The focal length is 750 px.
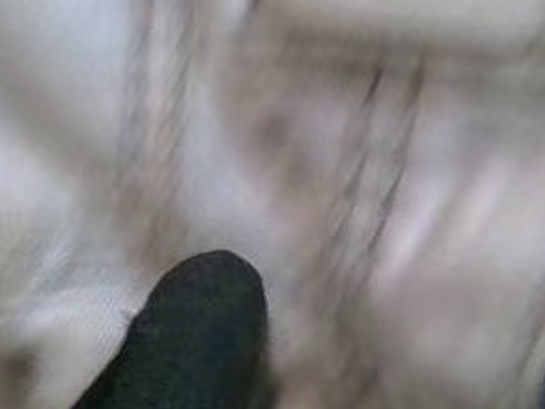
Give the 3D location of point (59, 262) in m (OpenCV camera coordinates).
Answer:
(-0.030, 0.009, 0.110)

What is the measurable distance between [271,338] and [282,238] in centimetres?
1.3

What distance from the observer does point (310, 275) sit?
0.098 metres

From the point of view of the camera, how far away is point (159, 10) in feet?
0.372

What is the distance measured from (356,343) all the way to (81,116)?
0.053 meters

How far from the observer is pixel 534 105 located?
0.268 feet

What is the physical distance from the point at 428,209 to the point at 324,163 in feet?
0.051

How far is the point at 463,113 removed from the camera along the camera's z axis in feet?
0.282

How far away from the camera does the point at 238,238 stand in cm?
10.5

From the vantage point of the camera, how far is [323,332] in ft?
0.323

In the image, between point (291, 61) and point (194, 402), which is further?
point (291, 61)

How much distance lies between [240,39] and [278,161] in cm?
1.7

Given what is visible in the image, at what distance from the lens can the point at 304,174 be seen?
9.7 centimetres

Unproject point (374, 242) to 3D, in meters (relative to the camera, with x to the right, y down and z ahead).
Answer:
(0.013, 0.005, 0.092)

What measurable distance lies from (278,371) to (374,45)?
0.044 meters

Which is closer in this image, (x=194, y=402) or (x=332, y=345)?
(x=194, y=402)

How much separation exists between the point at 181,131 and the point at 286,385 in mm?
38

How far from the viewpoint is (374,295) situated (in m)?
0.091

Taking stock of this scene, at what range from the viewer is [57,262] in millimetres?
110

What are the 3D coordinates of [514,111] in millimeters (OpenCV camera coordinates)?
(27, -10, 83)
